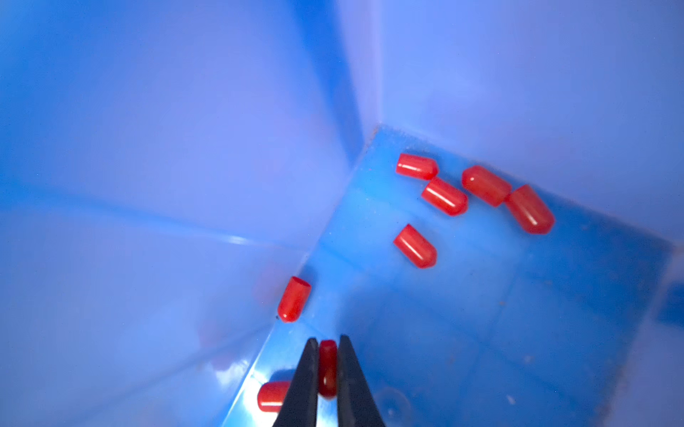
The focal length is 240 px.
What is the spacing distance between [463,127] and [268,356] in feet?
0.441

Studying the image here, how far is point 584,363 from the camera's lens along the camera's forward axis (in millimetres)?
92

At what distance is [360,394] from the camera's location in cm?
6.6

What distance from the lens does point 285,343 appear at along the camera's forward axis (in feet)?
0.391

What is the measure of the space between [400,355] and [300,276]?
5.8 cm

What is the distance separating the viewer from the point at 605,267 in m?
0.096

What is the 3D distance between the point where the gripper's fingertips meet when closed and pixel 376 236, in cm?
5.1

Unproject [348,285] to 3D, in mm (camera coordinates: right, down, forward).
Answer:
(9, 34, 118)

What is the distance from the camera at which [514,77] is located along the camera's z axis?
0.236 feet

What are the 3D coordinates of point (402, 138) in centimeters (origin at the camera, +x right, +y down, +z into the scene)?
(3.7, -3.6, 12.4)

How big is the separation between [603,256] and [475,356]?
0.210 feet

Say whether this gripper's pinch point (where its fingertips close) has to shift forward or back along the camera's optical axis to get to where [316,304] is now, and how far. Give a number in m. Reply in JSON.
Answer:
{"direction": "forward", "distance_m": 0.024}

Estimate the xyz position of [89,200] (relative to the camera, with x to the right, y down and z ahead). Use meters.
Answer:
(-0.041, -0.002, 0.041)

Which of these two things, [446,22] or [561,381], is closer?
[446,22]

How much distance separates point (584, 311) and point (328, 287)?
4.14 inches

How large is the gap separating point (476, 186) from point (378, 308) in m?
0.069

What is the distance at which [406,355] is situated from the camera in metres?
0.107

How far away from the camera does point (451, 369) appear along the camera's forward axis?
102 millimetres

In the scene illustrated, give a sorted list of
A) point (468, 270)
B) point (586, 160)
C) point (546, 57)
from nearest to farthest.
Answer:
point (546, 57), point (586, 160), point (468, 270)

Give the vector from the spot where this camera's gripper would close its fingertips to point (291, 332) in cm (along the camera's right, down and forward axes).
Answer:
(-2.0, 0.5, 2.4)

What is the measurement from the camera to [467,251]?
0.109 meters

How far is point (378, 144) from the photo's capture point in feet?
0.416

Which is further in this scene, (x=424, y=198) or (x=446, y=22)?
(x=424, y=198)

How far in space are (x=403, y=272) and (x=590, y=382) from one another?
0.250ft

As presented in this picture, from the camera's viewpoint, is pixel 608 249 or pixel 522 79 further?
pixel 608 249

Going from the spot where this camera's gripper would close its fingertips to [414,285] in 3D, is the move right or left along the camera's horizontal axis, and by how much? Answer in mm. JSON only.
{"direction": "right", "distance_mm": 38}

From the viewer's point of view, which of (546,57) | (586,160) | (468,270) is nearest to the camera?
(546,57)
